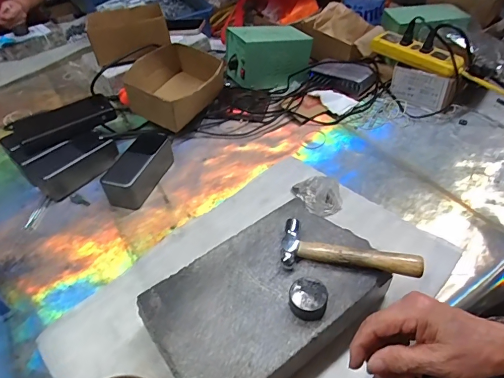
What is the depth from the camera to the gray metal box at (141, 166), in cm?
60.0
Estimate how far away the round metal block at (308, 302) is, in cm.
38.3
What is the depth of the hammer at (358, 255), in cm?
42.3
